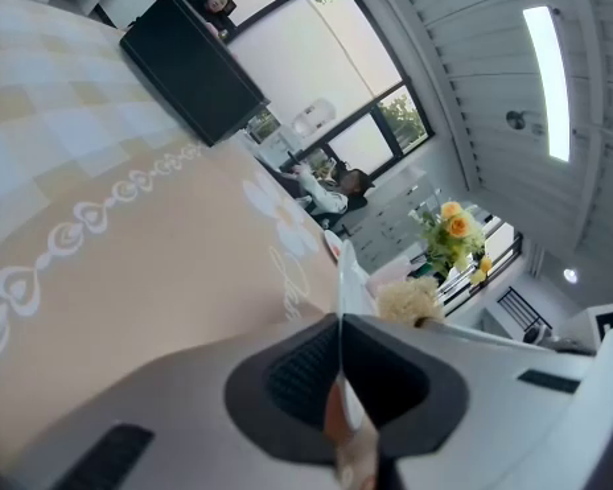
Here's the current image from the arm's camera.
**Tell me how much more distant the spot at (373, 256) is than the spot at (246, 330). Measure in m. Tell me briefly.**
Looks like 2.41 m.

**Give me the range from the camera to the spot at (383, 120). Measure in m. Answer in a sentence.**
It's 2.19 m away.

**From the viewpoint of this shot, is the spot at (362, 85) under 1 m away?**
no

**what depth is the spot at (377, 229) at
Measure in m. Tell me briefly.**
Somewhere near 2.32 m.

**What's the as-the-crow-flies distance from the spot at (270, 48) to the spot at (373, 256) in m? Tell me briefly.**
About 2.88 m apart.

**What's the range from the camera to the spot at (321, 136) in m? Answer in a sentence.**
Its depth is about 2.28 m.

